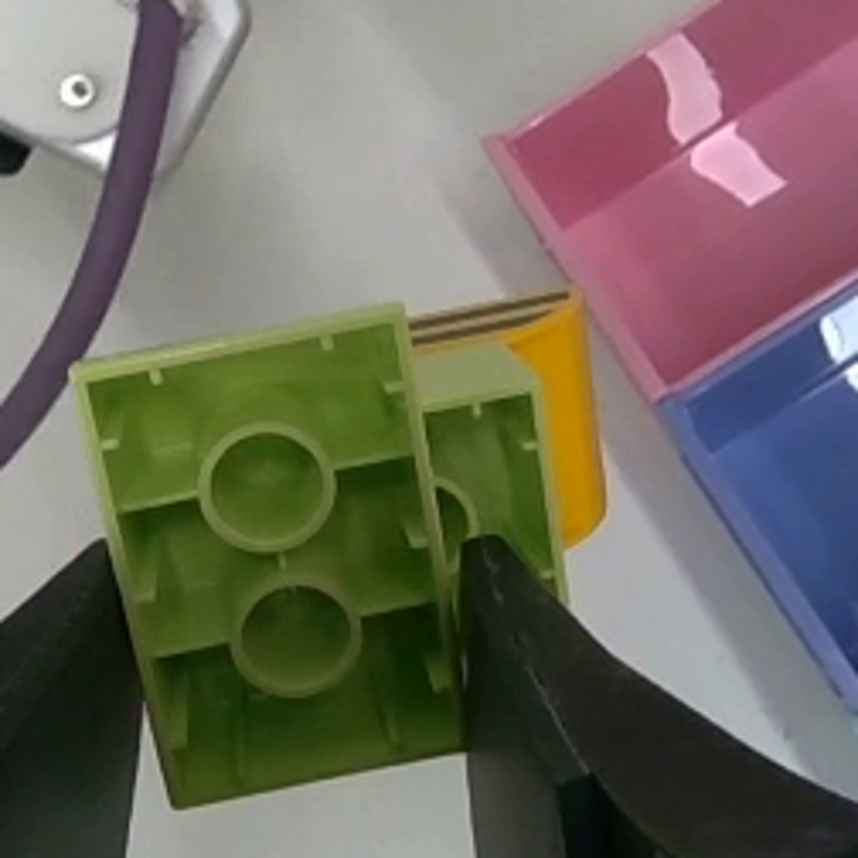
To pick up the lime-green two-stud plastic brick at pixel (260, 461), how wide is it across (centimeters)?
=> The lime-green two-stud plastic brick at pixel (260, 461): about 3.1 centimeters.
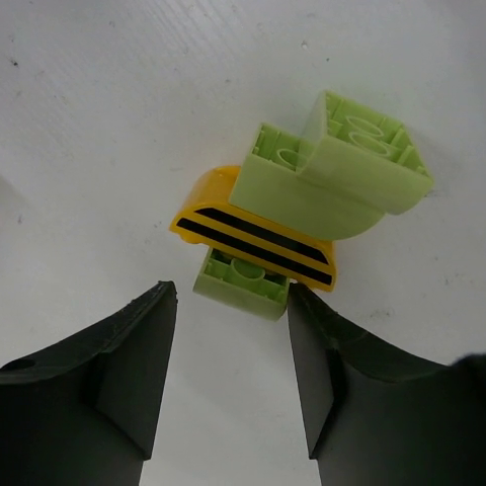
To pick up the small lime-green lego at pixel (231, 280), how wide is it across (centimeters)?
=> The small lime-green lego at pixel (231, 280): about 1.6 centimeters.
